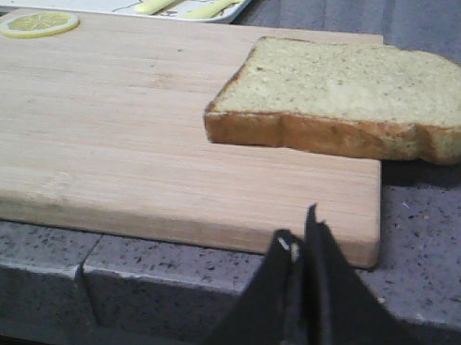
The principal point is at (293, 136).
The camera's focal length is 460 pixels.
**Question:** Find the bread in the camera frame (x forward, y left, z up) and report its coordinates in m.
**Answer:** (0.247, -0.036, 0.019)

